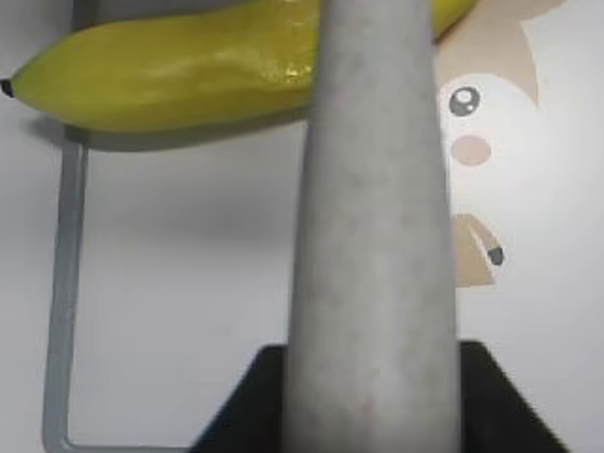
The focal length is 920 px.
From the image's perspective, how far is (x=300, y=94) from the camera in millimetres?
287

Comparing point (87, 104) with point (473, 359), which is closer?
point (473, 359)

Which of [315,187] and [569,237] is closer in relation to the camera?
[315,187]

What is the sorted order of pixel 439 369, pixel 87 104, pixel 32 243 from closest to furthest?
pixel 439 369
pixel 87 104
pixel 32 243

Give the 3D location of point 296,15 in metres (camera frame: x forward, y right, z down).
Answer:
(0.282, -0.002, -0.064)

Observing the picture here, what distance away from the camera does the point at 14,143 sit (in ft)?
1.040

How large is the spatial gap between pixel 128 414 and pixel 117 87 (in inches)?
4.08

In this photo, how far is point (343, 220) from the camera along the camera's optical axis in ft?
0.316

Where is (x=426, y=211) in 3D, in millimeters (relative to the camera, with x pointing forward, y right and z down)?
(99, 13, -2)

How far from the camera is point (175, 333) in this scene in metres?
0.303

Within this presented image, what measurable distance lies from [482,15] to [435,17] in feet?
0.108

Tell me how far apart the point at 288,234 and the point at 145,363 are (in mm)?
62

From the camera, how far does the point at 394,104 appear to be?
0.103 meters

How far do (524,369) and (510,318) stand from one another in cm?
1.7

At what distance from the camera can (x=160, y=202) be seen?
308 mm

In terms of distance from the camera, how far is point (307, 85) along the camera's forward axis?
284 mm

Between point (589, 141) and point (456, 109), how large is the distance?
4.6 centimetres

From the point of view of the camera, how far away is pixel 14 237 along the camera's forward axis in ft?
1.029

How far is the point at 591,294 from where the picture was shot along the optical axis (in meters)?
0.296

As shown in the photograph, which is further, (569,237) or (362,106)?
(569,237)

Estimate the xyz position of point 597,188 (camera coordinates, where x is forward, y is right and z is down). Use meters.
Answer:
(0.300, 0.098, -0.013)

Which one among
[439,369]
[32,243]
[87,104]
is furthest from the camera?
[32,243]

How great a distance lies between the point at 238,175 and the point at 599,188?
0.120 metres
